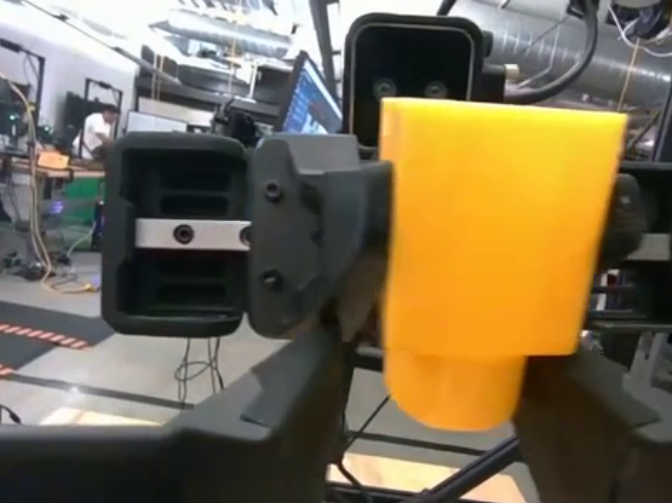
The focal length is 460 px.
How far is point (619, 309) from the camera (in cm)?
15.9
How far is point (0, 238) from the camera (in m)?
3.579
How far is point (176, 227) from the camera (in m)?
0.137
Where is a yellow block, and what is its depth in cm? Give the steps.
Pixel: (505, 168)
Edge pixels: (390, 260), (591, 275)
Size in the image = √((591 - 390)² + (275 - 260)²) = 202 px
Actual size ≈ 3.0 cm
Depth = focal length · actual size / size in the image = 460 · 3.0 / 202 = 6.8 cm
